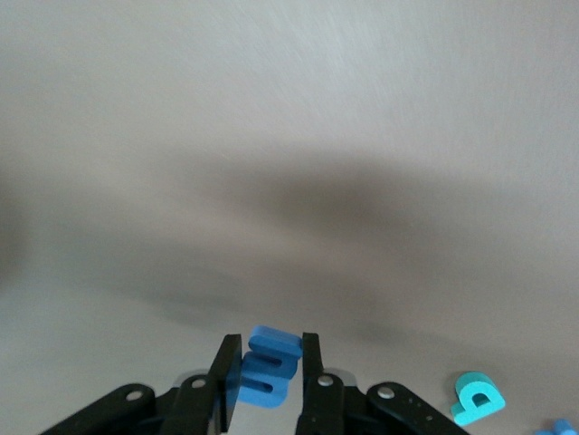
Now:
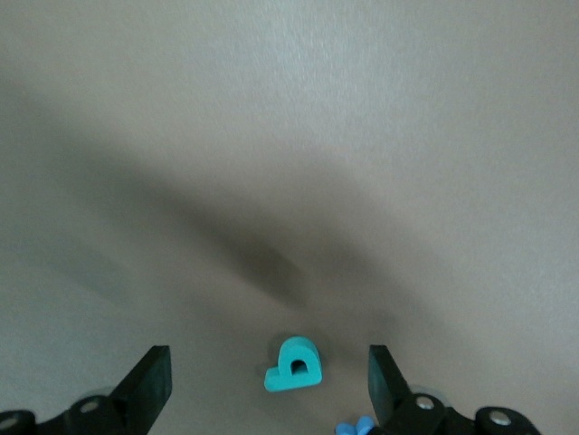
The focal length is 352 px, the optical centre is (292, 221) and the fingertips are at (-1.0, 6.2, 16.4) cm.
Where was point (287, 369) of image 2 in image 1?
[470, 403]
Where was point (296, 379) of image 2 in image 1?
[482, 409]
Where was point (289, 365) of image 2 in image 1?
[471, 400]
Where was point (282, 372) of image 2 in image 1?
[467, 407]
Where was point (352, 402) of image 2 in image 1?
[540, 413]
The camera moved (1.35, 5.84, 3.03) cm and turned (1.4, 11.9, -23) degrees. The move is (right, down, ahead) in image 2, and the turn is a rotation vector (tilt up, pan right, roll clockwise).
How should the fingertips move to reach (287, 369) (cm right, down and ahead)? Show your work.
Same point in image 1: (470, 403)
Lens distortion: small
Corrected for the turn = (470, 403) rotated by (-1.4, -11.9, 23) degrees = (309, 442)
Parallax in y = 442 − 369 = 73 px
Pixels from centre = 442 − 221 = 221 px
Depth = (focal length × move down − pixels from centre × move ahead) / parallax = (352 × 5.84 − 221 × 3.03) / 73 = (2055.68 − 669.63) / 73 = 1386.05 / 73 = 19.0 cm
Right of the camera = (x − centre x) × depth / focal length = (287 − 292) × 19.0 / 352 = -0.3 cm
Down from the camera = (y − centre y) × depth / focal length = (369 − 221) × 19.0 / 352 = 8.0 cm
Offset = (right, down, depth) − fingertips = (-0.3, 8.0, 19.0) − (-1.0, 6.2, 16.4) = (0.7, 1.8, 2.6) cm
Between the fingers? no
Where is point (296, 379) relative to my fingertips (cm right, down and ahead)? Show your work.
Same point in image 1: (482, 409)
Lens distortion: small
Corrected for the turn = (482, 409) rotated by (-1.4, -11.9, 23) degrees = (317, 451)
Parallax in y = 451 − 379 = 72 px
Pixels from centre = 451 − 221 = 230 px
Depth = (focal length × move down − pixels from centre × move ahead) / parallax = (352 × 5.84 − 230 × 3.03) / 72 = (2055.68 − 696.9) / 72 = 1358.78 / 72 = 18.9 cm
Right of the camera = (x − centre x) × depth / focal length = (296 − 292) × 18.9 / 352 = 0.2 cm
Down from the camera = (y − centre y) × depth / focal length = (379 − 221) × 18.9 / 352 = 8.5 cm
Offset = (right, down, depth) − fingertips = (0.2, 8.5, 18.9) − (-1.0, 6.2, 16.4) = (1.2, 2.3, 2.5) cm
Between the fingers? no
